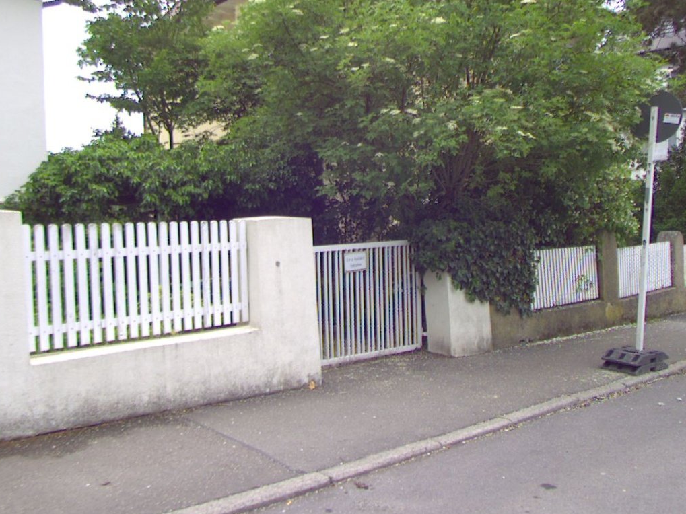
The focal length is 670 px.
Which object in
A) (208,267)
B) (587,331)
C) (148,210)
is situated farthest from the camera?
(587,331)

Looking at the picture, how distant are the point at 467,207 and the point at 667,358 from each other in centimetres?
286

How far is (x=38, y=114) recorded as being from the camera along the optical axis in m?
10.5

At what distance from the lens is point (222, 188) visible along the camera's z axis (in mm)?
8774

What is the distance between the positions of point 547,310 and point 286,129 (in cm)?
452

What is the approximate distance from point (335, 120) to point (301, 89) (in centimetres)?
79

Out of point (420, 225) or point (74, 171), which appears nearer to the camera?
point (420, 225)

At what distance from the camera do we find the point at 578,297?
10571mm

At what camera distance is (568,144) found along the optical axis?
8.44 metres

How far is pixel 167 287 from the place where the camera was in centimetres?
575

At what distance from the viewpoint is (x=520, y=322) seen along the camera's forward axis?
932 centimetres

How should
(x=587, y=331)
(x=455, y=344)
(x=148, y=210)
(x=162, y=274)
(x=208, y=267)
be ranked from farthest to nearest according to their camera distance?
(x=587, y=331)
(x=148, y=210)
(x=455, y=344)
(x=208, y=267)
(x=162, y=274)

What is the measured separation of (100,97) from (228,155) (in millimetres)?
5289

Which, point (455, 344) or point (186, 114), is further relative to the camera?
point (186, 114)

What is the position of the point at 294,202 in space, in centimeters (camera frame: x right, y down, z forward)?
(-71, -76, 970)

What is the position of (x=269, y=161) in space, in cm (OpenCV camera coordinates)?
(-94, -117, 843)

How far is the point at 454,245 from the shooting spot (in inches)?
316

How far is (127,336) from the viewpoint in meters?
6.21

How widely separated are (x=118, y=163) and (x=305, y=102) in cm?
258

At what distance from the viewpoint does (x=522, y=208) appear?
30.5 ft

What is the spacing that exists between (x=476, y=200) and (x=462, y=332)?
1.95m

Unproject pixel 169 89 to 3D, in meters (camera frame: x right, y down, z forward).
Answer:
(-3.51, -3.24, 13.19)
